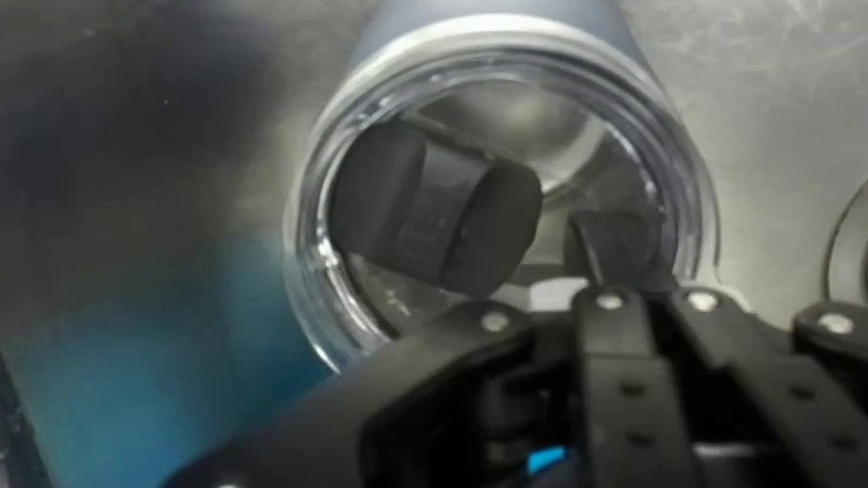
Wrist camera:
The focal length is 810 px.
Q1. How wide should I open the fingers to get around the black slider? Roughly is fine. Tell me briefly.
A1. Around 1in, I'd say.

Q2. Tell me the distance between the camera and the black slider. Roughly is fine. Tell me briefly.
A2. I'd say 7in.

